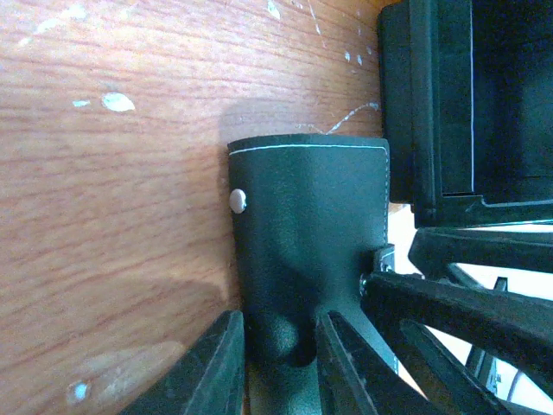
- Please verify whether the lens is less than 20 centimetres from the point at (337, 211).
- yep
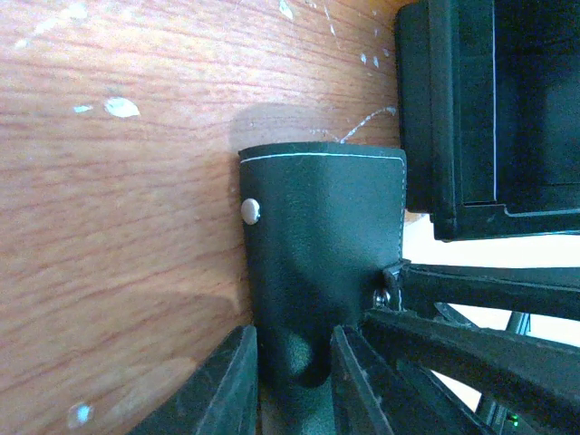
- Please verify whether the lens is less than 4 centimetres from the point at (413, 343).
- nope
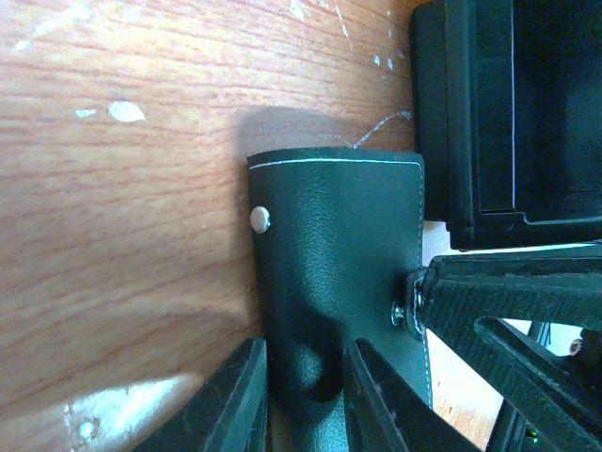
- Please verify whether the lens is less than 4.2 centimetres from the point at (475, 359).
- nope
